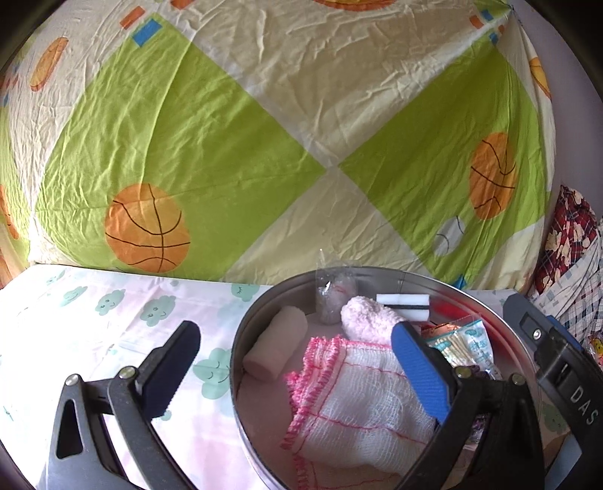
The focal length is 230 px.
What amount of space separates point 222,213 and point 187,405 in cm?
22.1

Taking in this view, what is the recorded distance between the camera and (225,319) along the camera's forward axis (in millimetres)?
265

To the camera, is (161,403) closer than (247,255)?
Yes

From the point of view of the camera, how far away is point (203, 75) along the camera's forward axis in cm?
18.7

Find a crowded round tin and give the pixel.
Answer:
[241,339]

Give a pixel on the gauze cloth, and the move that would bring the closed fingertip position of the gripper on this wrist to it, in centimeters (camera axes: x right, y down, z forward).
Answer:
(358, 396), offset (3.7, 4.6, -1.7)

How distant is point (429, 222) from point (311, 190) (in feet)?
0.63

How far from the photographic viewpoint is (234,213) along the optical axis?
27.9 cm

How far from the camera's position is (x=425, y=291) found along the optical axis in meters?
0.26

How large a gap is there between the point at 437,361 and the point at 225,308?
0.26m

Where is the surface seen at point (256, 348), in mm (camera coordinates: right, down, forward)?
(-32, 76, 181)

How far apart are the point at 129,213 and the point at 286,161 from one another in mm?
224

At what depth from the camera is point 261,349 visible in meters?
0.18

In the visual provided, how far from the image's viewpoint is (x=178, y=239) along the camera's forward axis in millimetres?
290

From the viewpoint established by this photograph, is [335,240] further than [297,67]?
Yes

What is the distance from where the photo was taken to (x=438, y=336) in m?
0.17

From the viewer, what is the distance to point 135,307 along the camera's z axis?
25.9cm

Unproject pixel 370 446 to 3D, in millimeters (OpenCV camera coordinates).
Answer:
(42, 103, 89)

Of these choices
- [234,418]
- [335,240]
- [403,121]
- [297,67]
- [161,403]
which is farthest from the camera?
[335,240]
